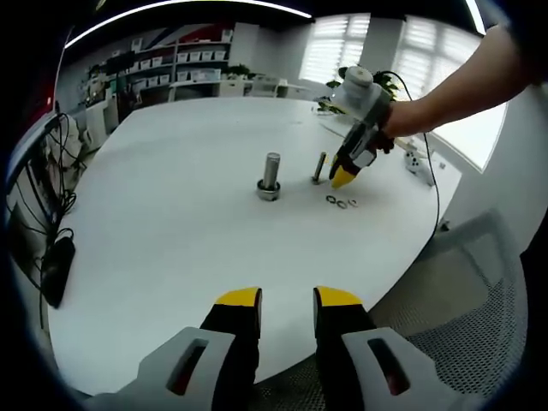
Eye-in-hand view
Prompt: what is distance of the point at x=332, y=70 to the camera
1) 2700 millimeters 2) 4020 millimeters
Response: 1) 2700 millimeters

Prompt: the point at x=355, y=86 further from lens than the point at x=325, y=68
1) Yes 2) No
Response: 2) No

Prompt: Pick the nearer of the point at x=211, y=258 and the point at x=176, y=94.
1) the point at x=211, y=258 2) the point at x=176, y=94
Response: 1) the point at x=211, y=258

